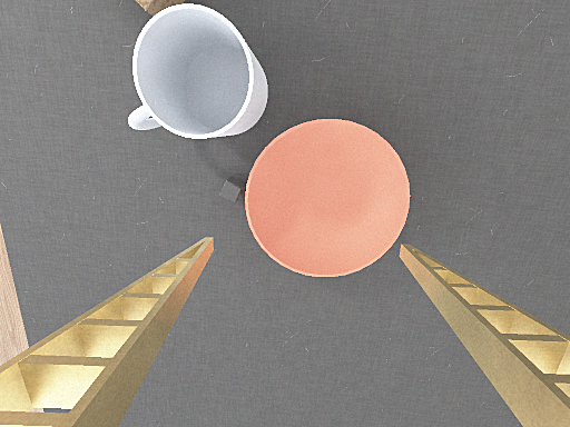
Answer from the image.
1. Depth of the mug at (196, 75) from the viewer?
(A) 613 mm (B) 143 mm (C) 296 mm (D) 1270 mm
C
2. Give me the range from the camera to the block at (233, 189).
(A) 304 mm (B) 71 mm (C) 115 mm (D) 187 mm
A
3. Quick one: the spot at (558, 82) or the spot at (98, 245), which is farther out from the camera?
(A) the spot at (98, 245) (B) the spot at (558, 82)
A
